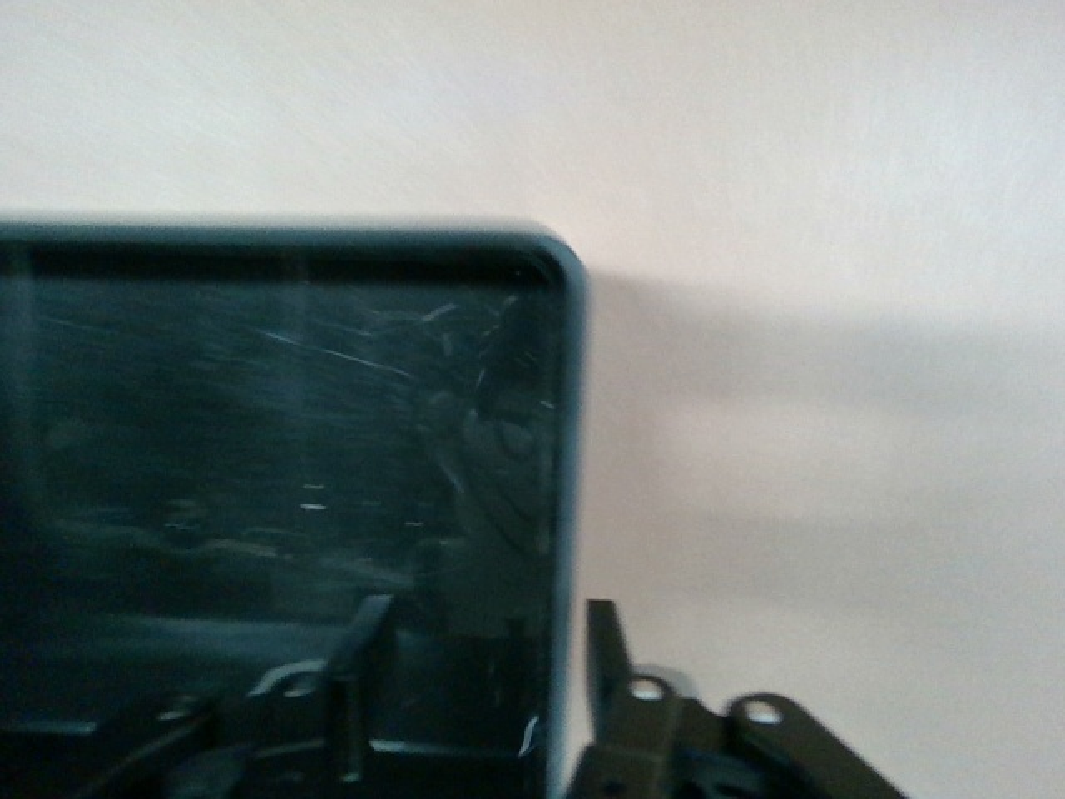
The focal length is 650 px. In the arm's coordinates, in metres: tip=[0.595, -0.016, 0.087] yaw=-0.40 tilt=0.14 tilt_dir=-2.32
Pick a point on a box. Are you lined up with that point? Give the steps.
Box: at (566, 418)
Going straight down, the gripper lands at: (515, 509)
Error right in the picture ≈ 0.019 m
Error up in the picture ≈ 0.034 m
Picture right, in the arm's axes = (cos(yaw), sin(yaw)) = (cos(-0.40), sin(-0.40)) = (0.921, -0.389)
Picture up, in the arm's axes = (-sin(yaw), cos(yaw)) = (0.389, 0.921)
Move = error right × picture right + error up × picture up = 0.019 × (0.921, -0.389) + 0.034 × (0.389, 0.921) = (0.031, 0.024) m
New position = tip + move = (0.595, -0.016) + (0.031, 0.024) = (0.626, 0.008) m
Distance to move = √(0.031² + 0.024²) = 0.039 m
Lined up (within 0.02 m)? 0.039 ≥ 0.02, so no
